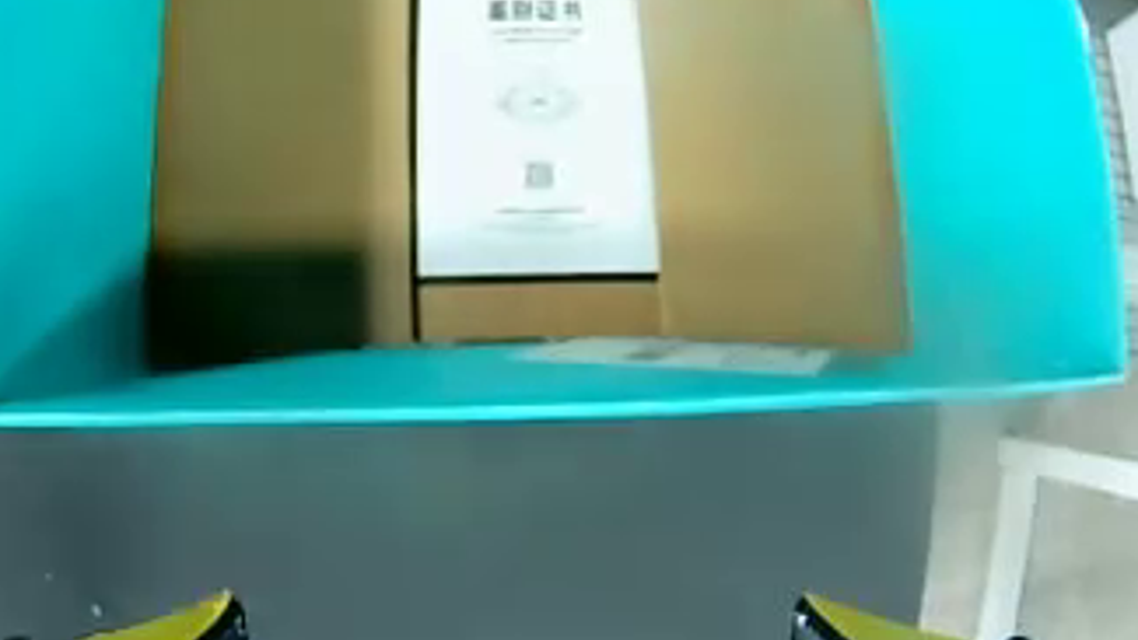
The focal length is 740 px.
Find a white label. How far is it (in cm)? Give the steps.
Pixel: (533, 155)
Opposite edges: (417, 122), (644, 119)
Span in pixels = √((644 − 417)² + (122 − 119)²) = 227 px
Physical span ≈ 11.1 cm
Depth = focal length × physical span / span in pixels = 740 × 11.1 / 227 = 36.2 cm
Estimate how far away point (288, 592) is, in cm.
34.9
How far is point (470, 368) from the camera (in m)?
0.263
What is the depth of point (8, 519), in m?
0.347
